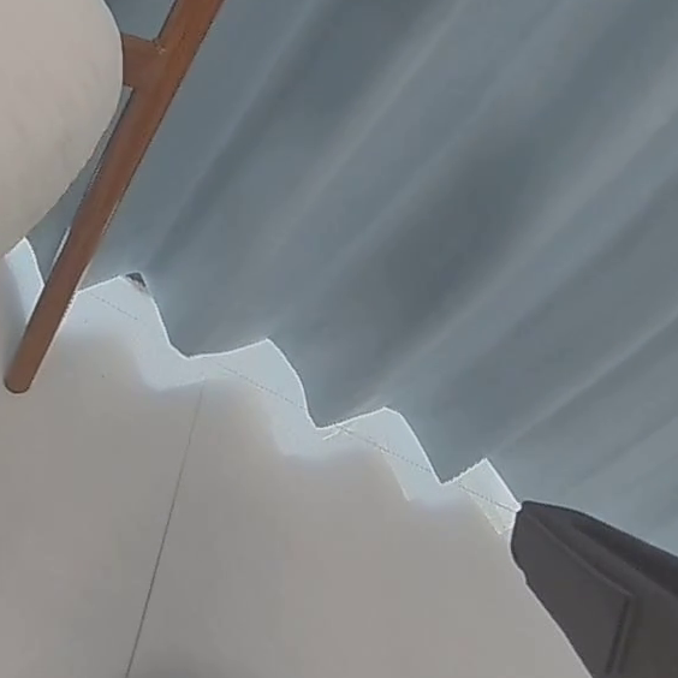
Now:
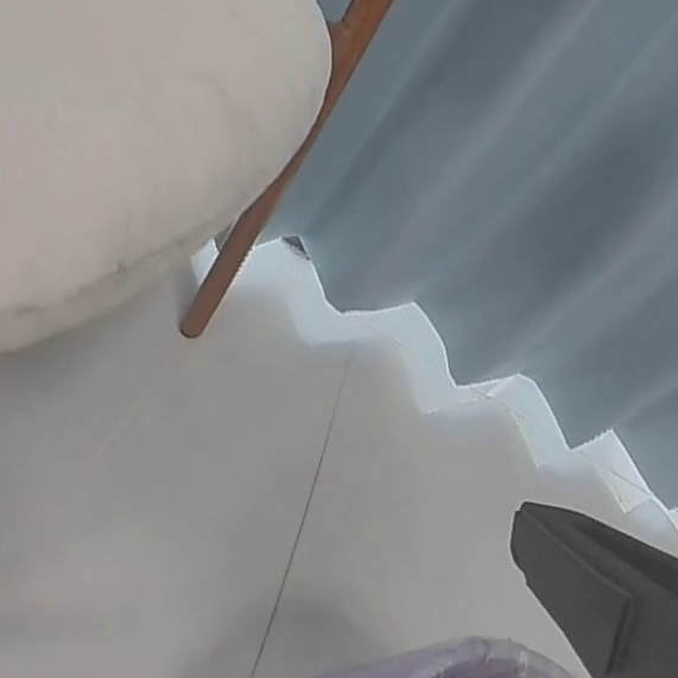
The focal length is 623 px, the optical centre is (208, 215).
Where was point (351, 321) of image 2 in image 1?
[199, 364]
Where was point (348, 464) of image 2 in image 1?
[200, 522]
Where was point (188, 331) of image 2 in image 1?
[13, 385]
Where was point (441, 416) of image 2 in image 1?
[303, 459]
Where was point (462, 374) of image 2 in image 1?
[323, 414]
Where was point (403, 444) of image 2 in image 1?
[261, 493]
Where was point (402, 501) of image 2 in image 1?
[262, 557]
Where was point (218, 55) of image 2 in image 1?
out of view
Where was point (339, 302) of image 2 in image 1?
[185, 344]
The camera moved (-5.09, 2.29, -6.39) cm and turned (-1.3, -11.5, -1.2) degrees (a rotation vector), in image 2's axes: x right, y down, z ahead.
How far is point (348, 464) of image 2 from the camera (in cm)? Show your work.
In image 1: (200, 522)
Lens distortion: too large to triangulate
Depth by eye ≈ 66.4 cm
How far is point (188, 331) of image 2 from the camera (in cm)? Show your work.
In image 1: (13, 385)
Lens distortion: too large to triangulate
Depth by eye ≈ 68.7 cm
